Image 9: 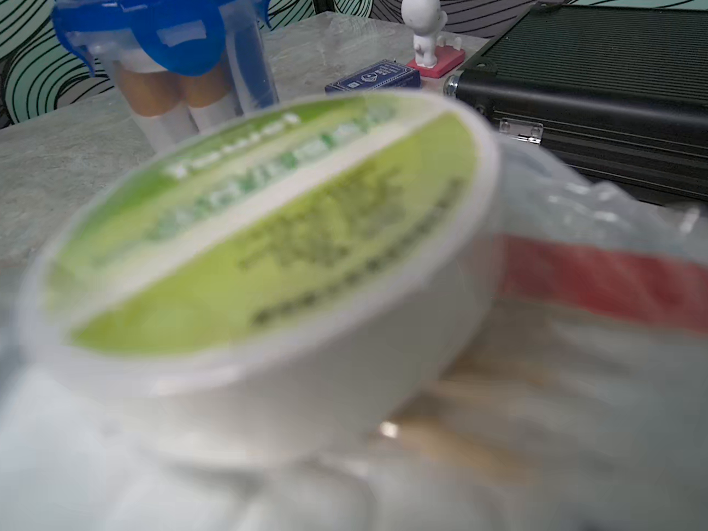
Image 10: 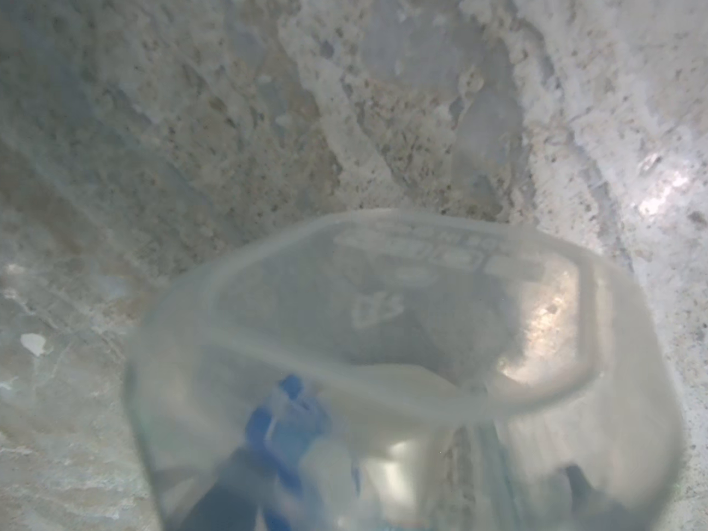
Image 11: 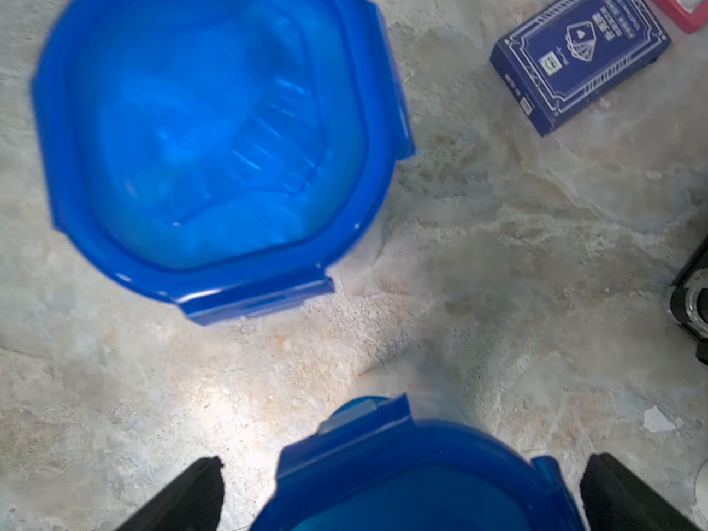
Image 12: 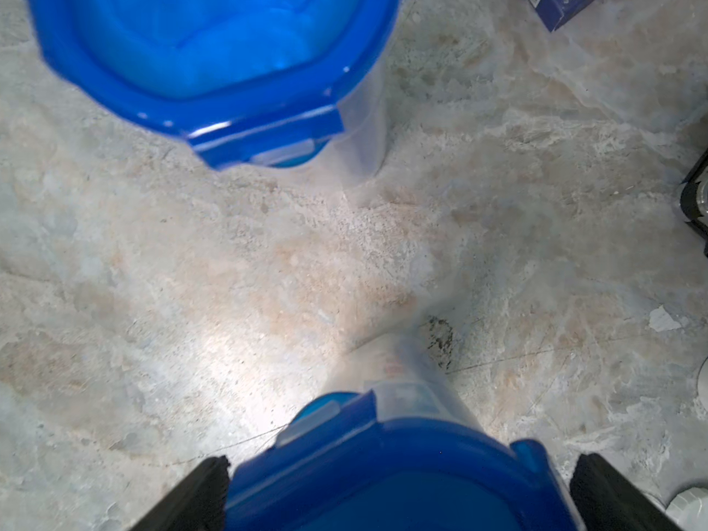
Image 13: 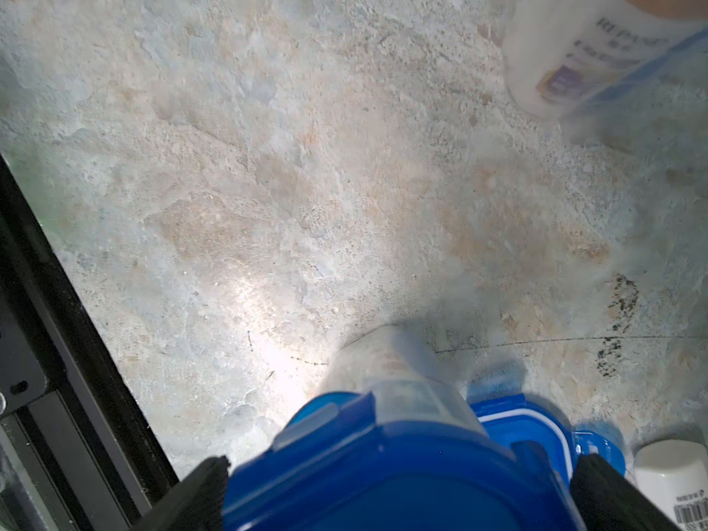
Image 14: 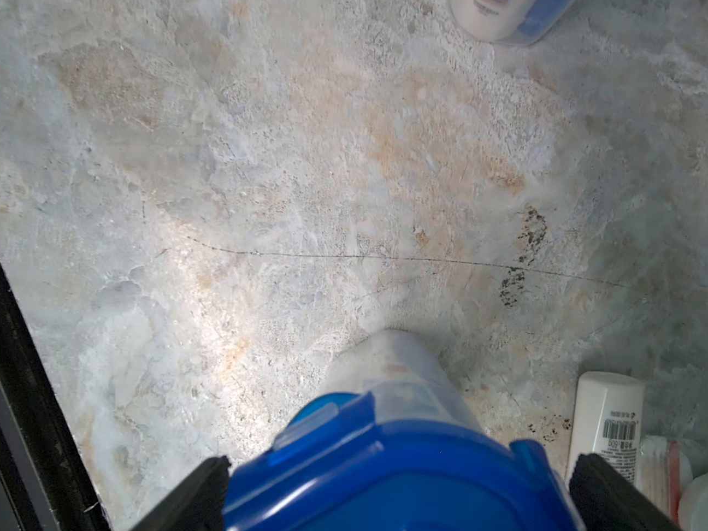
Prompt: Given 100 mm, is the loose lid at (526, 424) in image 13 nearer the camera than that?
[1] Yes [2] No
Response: 2

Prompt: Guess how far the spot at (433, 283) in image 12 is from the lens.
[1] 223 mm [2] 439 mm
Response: 1

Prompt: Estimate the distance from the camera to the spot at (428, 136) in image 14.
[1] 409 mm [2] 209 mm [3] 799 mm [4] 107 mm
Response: 2

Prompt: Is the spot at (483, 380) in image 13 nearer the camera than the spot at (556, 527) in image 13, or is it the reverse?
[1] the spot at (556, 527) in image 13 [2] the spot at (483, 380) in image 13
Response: 1

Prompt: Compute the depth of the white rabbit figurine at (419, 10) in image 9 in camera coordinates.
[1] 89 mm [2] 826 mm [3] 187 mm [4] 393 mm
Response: 4

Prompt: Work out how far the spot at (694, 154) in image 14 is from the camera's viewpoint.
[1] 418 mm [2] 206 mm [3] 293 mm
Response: 2

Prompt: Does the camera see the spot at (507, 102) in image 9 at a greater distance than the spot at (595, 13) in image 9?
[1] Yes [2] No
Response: 2

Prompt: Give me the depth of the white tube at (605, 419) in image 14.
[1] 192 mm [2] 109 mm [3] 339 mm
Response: 1

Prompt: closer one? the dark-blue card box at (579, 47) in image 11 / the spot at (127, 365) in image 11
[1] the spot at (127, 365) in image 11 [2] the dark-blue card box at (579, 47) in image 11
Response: 2

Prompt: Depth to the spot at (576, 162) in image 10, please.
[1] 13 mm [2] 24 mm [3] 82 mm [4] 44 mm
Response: 3

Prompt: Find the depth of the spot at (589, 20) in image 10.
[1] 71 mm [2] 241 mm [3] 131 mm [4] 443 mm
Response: 1

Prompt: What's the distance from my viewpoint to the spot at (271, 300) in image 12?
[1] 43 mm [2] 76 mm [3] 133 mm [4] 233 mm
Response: 4

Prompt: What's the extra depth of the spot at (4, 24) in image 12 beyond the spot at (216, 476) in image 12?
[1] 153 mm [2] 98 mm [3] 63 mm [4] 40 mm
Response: 1

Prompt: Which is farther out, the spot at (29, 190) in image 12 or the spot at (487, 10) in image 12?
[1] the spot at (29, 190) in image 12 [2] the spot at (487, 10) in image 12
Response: 1

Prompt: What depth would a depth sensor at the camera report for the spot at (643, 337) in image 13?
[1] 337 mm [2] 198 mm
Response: 2

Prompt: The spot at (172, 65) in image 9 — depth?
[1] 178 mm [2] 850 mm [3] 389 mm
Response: 1

